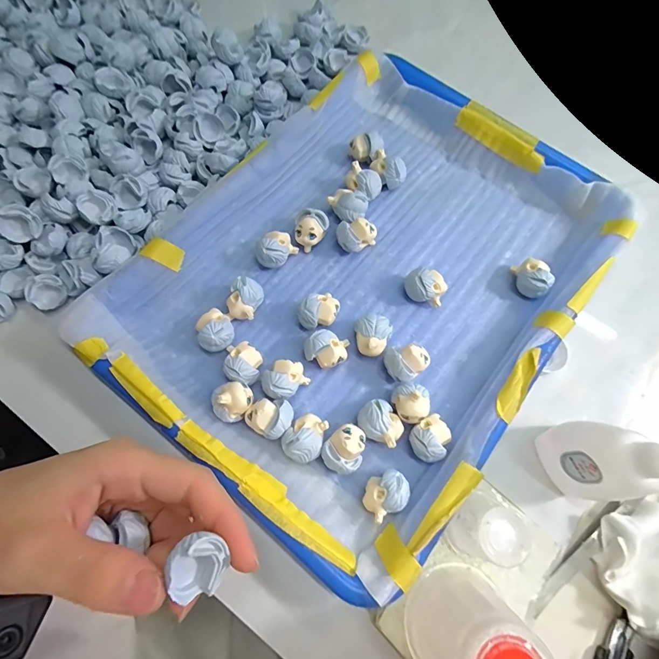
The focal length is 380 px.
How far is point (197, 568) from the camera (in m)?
0.14
